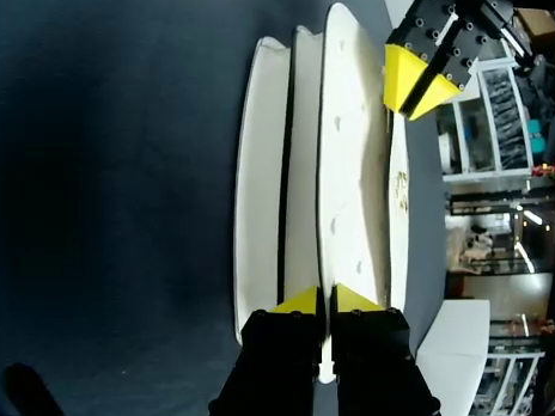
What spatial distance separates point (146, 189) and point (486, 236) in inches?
163.75

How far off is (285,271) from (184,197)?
5.9cm

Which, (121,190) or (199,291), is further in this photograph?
(199,291)

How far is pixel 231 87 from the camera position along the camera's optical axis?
0.430 ft

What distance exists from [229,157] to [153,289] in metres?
0.077

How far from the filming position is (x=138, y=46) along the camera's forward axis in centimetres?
9.0

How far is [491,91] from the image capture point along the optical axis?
164.6 centimetres

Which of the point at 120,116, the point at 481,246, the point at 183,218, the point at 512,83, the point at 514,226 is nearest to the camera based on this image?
the point at 120,116

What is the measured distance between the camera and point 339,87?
0.375ft

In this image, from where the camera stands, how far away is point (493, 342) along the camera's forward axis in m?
1.526

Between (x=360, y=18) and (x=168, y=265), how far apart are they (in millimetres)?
359

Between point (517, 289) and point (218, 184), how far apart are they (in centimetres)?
425.1

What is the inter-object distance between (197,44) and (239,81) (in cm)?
3.5

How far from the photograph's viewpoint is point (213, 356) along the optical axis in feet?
0.383

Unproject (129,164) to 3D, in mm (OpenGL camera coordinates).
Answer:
(-65, 17, -95)

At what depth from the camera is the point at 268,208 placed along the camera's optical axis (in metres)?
0.133

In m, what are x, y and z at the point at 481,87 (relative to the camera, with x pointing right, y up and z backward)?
(2.011, 1.216, -1.719)

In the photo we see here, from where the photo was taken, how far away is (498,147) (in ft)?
5.419

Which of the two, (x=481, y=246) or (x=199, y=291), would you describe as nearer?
(x=199, y=291)

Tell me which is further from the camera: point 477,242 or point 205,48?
point 477,242

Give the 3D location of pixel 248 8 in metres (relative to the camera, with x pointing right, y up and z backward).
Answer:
(-0.028, 0.135, -0.135)

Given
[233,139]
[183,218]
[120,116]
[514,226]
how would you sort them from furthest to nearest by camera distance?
1. [514,226]
2. [233,139]
3. [183,218]
4. [120,116]

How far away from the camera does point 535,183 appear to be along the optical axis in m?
1.537
